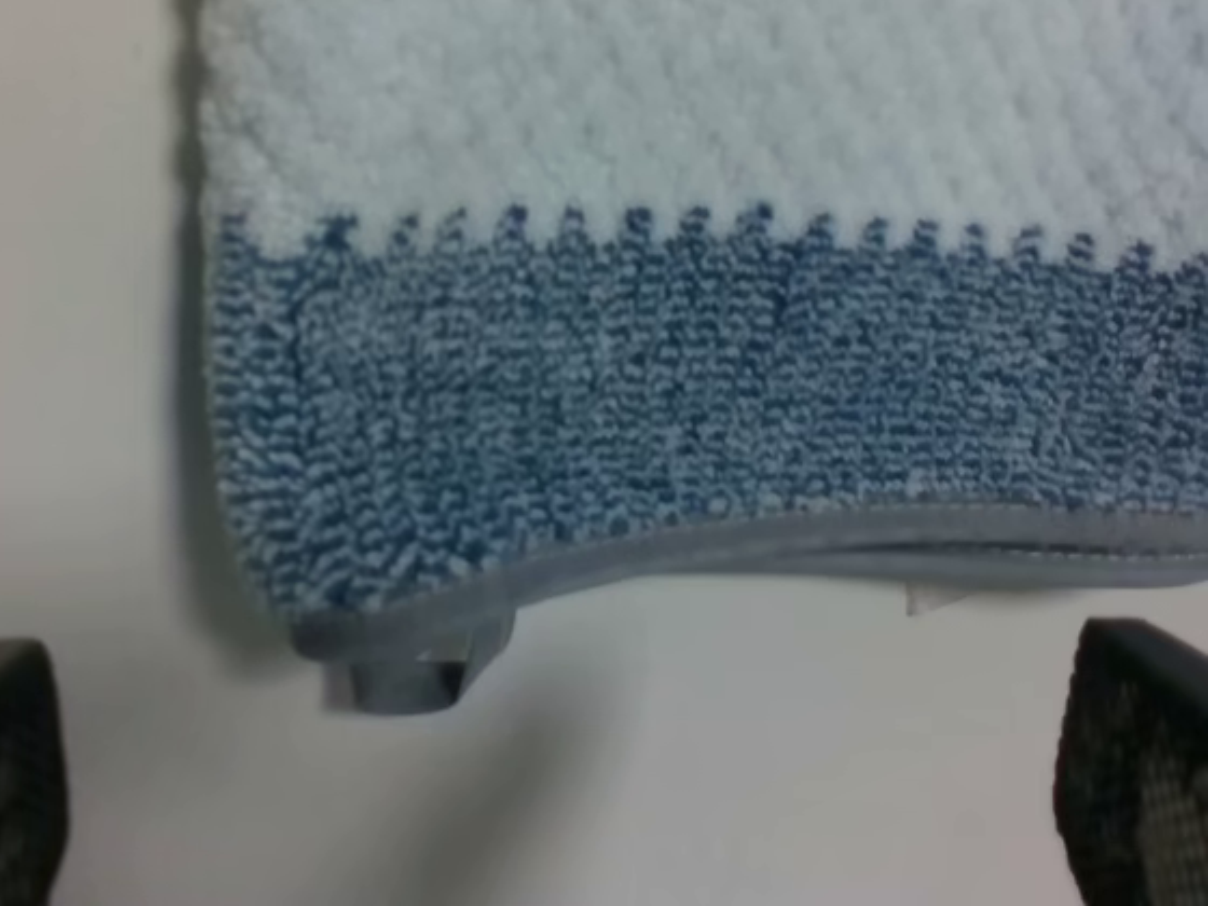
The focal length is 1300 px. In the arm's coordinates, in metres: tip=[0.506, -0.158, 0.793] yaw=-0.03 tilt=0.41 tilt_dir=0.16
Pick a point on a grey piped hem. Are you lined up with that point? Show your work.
Grey piped hem: pixel (1014, 548)
Where the gripper would land: (429, 575)
Offset right in the image: about 0.097 m
Offset up in the image: about -0.018 m (measured parallel to the ground, though from here the point appears above the landing spot)
Image right, in the arm's axes = (cos(yaw), sin(yaw)) = (cos(-0.03), sin(-0.03)) = (1.000, -0.030)
Image up, in the arm's axes = (-sin(yaw), cos(yaw)) = (0.030, 1.000)
Move = offset right * image right + offset up * image up = 0.097 * (1.000, -0.030) + (-0.018) * (0.030, 1.000) = (0.096, -0.021) m
Target = tip + move = (0.506, -0.158) + (0.096, -0.021) = (0.602, -0.179) m
Length of the move = sqrt(0.096^2 + (-0.021)^2) = 0.098 m
Lined up (within 0.02 m)? 0.098 >= 0.02, so no
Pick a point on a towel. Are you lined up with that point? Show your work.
Towel: pixel (678, 221)
Where the gripper would land: (429, 575)
Offset right in the image: about 0.038 m
Offset up in the image: about 0.036 m
Image right, in the arm's axes = (cos(yaw), sin(yaw)) = (cos(-0.03), sin(-0.03)) = (1.000, -0.030)
Image up, in the arm's axes = (-sin(yaw), cos(yaw)) = (0.030, 1.000)
Move = offset right * image right + offset up * image up = 0.038 * (1.000, -0.030) + 0.036 * (0.030, 1.000) = (0.039, 0.035) m
Target = tip + move = (0.506, -0.158) + (0.039, 0.035) = (0.545, -0.123) m
Length of the move = sqrt(0.039^2 + 0.035^2) = 0.052 m
Lined up (within 0.02 m)? 0.052 >= 0.02, so no
